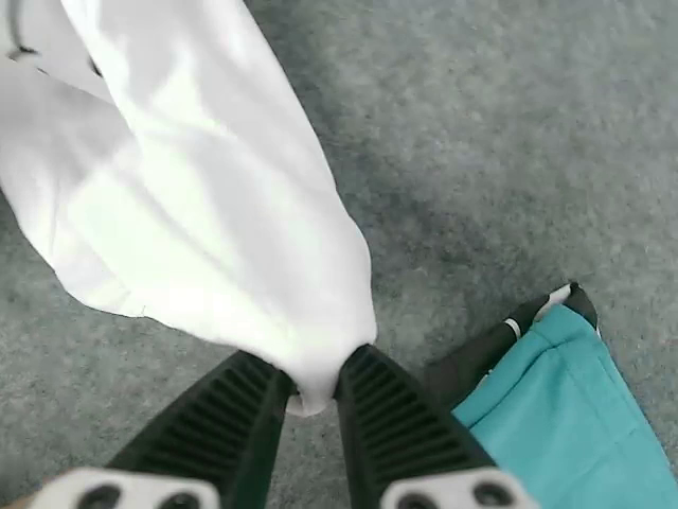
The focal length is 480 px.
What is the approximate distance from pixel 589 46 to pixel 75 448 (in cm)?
40.0

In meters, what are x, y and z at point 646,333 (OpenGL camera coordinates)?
(0.216, -0.057, -0.347)

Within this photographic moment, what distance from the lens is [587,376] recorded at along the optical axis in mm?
282

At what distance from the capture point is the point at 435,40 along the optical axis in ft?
0.963

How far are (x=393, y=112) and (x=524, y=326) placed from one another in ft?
0.532

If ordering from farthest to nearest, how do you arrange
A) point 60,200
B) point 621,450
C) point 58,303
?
point 621,450 > point 58,303 > point 60,200

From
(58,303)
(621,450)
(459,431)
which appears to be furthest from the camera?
(621,450)

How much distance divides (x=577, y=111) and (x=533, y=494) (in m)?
0.247

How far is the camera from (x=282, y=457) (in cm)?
29.2

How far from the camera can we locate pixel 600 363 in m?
0.280

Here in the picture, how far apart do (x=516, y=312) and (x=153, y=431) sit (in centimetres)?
27.6

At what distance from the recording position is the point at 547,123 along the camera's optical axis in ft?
1.032

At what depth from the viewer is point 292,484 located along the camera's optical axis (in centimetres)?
29.6

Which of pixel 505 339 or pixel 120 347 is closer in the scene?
pixel 120 347

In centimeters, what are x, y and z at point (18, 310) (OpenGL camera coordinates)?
(-17.5, -2.9, -25.4)

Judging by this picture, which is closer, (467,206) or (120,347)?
(120,347)

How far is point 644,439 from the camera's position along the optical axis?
29.7 centimetres

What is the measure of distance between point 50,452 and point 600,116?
0.395 m

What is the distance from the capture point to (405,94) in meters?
0.292

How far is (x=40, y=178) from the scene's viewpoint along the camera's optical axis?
8.98 inches

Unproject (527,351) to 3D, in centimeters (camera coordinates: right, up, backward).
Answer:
(10.8, -5.8, -29.0)

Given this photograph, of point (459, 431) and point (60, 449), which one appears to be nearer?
point (459, 431)

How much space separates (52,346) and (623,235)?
36.6cm
